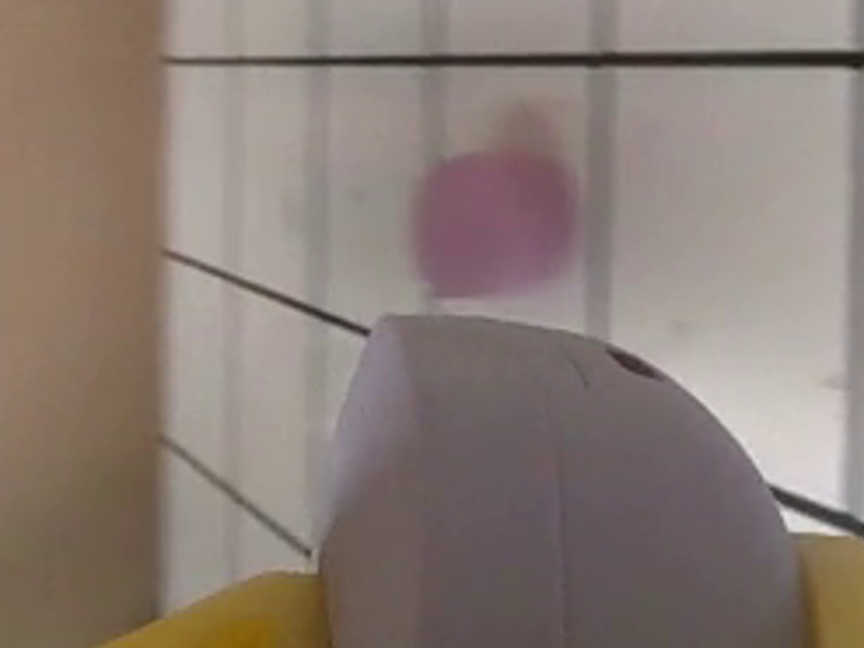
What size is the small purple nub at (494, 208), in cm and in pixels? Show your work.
True size ≈ 4.1 cm
Edge pixels: (494, 152), (494, 295)
Apparent size = 295 − 152 = 143 px
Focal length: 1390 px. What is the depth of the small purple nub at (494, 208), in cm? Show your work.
Depth = focal length × true size ÷ apparent size = 1390 × 4.1 ÷ 143 = 39.9 cm
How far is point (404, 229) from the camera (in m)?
0.48
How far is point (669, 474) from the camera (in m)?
0.09
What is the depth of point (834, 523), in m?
0.30
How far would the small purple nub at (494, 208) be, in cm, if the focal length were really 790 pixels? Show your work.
Depth = focal length × true size ÷ apparent size = 790 × 4.1 ÷ 143 = 22.7 cm
